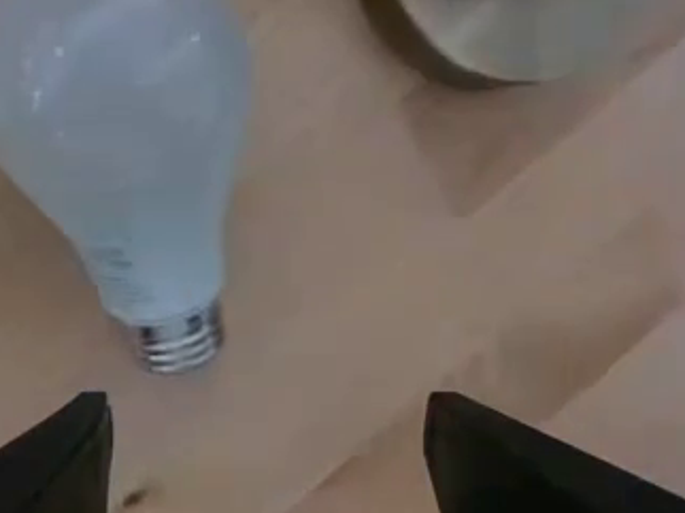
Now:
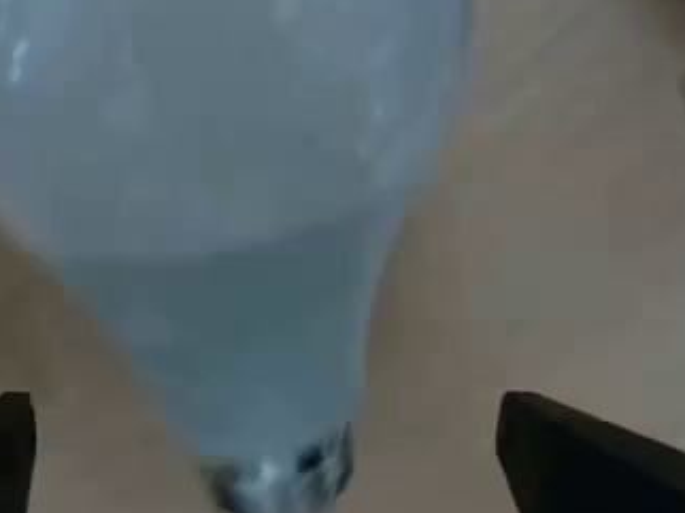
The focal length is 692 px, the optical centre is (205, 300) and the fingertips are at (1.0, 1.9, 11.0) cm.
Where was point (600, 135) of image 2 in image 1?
[355, 136]
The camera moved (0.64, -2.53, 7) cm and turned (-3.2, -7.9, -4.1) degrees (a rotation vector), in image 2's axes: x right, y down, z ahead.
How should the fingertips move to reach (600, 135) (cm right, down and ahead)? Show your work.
Same point in image 1: (355, 136)
Lens distortion: small
Corrected for the turn = (355, 136) rotated by (3.2, 7.9, 4.1) degrees = (475, 102)
Shift in x = 475 - 600 = -125 px
Pixels from centre = 475 - 205 = 270 px
Depth = (focal length × move right - pixels from centre × move ahead) / shift = (692 × 0.64 - 270 × 7) / (-125) = (442.88 - 1890) / (-125) = -1447.12 / (-125) = 11.6 cm
Right of the camera = (x - centre x) × depth / focal length = (600 - 205) × 11.6 / 692 = 6.6 cm
Down from the camera = (y - centre y) × depth / focal length = (135 - 300) × 11.6 / 692 = -2.8 cm
Offset = (right, down, depth) - fingertips = (6.6, -2.8, 11.6) - (1.0, 1.9, 11.0) = (5.6, -4.7, 0.6) cm
Between the fingers? no
